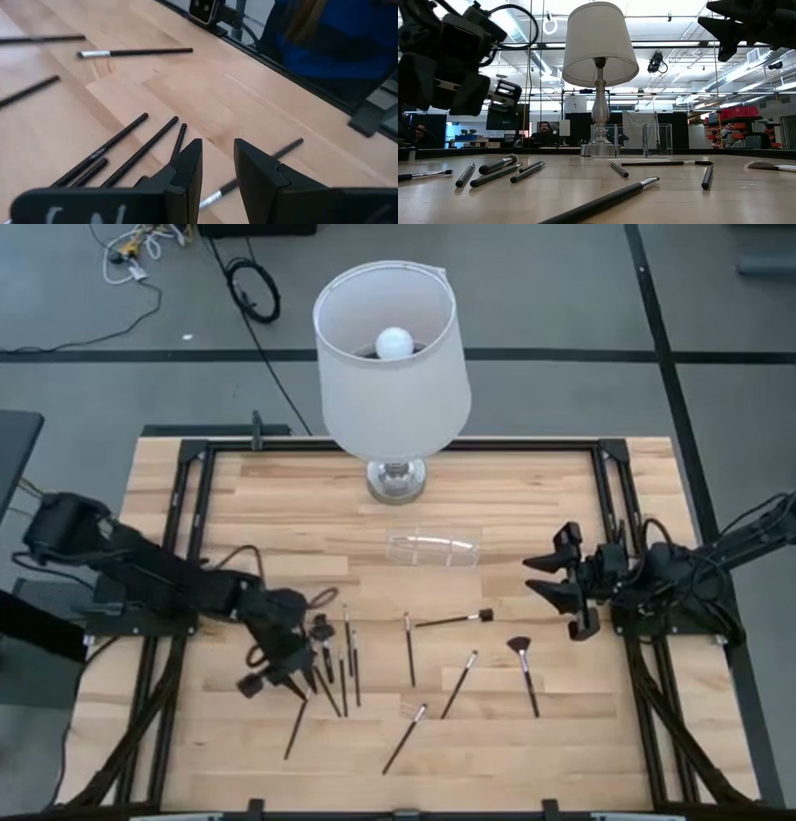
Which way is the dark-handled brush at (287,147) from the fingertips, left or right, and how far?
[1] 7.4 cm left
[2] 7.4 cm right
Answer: 2
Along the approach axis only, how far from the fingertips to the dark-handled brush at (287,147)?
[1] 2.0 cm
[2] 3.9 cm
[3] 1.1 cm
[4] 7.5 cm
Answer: 4
